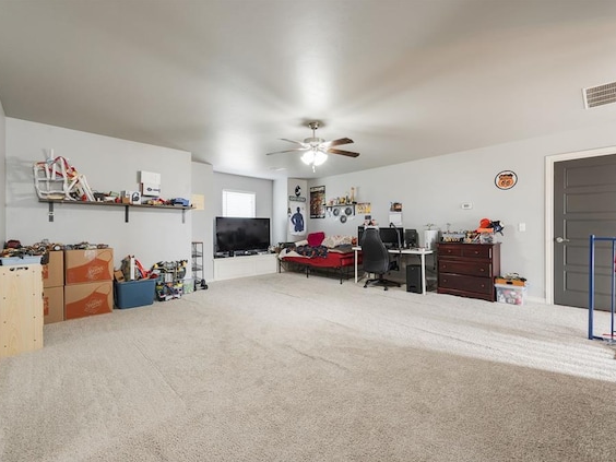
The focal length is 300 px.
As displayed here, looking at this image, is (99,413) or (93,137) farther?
(93,137)

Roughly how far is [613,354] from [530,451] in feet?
5.86

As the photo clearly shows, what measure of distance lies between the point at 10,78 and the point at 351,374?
12.3 feet

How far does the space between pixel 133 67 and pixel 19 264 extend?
2.04 metres

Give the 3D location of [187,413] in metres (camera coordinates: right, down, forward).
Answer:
(-0.69, 1.05, 1.72)

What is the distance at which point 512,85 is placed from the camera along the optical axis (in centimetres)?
261

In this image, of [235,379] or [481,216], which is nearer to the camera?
[235,379]

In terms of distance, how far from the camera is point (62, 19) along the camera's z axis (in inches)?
75.2

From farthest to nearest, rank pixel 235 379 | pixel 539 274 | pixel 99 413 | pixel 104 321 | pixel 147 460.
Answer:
pixel 539 274 > pixel 104 321 > pixel 235 379 > pixel 99 413 > pixel 147 460

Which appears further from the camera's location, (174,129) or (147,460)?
(174,129)

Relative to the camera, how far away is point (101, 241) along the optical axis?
4.22 meters

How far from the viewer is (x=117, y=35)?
2046mm

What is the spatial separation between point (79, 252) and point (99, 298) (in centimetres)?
61

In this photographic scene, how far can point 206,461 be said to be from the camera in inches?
53.1

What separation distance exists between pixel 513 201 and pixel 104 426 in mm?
5226

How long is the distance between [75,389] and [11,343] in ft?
3.74

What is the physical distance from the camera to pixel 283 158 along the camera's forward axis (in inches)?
212

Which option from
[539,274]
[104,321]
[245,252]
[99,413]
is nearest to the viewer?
[99,413]

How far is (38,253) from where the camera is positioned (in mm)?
3227

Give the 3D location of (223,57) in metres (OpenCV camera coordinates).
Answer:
(-0.63, -1.31, 2.25)

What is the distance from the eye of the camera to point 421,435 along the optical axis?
1485 mm

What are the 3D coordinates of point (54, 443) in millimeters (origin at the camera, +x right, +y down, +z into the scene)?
(-1248, 1051, 1497)

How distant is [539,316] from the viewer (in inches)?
136
